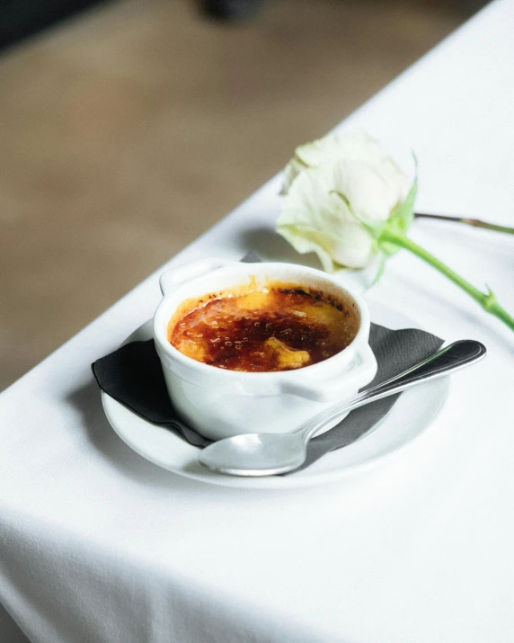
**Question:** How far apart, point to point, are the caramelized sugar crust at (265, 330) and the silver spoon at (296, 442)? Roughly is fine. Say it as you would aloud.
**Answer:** three inches

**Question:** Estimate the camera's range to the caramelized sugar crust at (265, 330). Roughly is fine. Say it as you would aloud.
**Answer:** twenty-two inches

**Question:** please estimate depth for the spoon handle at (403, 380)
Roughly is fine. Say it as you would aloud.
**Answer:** twenty-one inches

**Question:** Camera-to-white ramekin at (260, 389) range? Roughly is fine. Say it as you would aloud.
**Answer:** nineteen inches

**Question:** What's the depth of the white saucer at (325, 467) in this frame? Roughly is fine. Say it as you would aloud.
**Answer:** nineteen inches

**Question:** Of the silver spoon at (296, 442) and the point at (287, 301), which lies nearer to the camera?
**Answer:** the silver spoon at (296, 442)

